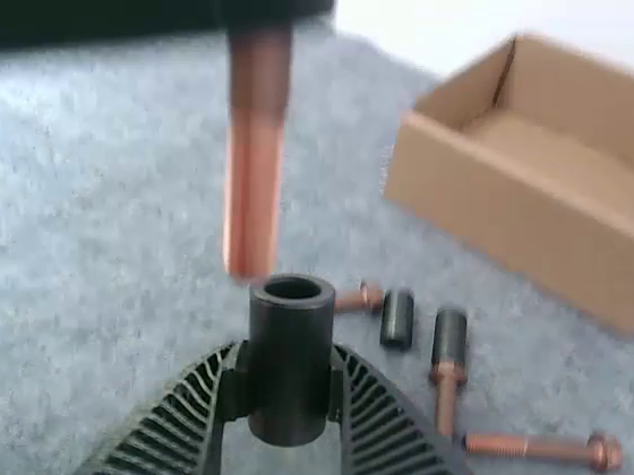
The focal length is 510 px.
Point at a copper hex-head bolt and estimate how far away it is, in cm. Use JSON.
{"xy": [602, 455], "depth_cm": 25.1}
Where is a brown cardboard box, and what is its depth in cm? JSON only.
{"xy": [534, 155], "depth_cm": 42.7}
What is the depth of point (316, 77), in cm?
47.8
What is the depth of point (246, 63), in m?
0.09
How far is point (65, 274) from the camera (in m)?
0.31
